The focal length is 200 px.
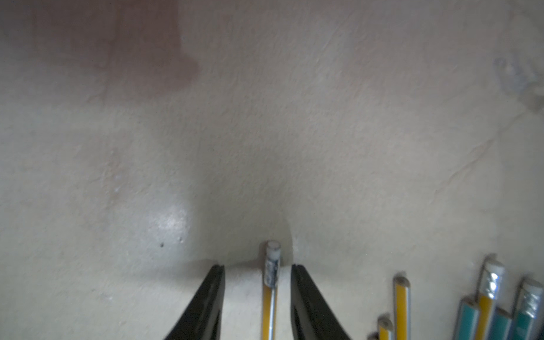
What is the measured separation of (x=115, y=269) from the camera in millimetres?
89

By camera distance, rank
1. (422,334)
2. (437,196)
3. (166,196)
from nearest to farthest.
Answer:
1. (166,196)
2. (437,196)
3. (422,334)

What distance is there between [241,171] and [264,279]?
0.054 metres

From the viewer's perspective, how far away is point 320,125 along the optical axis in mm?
89

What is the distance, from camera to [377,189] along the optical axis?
3.96 inches

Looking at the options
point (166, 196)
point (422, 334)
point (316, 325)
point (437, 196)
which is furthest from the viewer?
point (422, 334)

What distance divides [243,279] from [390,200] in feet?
0.271

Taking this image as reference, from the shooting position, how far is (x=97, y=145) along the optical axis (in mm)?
77

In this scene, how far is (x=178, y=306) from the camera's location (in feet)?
0.323

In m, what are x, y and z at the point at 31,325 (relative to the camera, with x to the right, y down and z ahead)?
(-0.114, 0.069, 0.089)

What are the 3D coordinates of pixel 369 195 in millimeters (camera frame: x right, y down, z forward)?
(47, 12, 101)

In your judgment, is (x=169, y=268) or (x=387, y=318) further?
(x=387, y=318)

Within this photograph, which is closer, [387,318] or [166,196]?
[166,196]

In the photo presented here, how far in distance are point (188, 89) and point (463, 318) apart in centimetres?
19.1

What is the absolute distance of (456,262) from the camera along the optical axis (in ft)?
0.389

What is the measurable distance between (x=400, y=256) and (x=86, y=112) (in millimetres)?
161

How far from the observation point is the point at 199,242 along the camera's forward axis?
3.65 inches

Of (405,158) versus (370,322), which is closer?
(405,158)

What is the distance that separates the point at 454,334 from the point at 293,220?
0.422ft

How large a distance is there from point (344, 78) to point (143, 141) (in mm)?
89

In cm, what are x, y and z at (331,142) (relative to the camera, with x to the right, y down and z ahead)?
(2.7, -1.2, 9.2)

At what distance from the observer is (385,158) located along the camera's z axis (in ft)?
0.320

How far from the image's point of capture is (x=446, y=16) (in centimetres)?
8.7
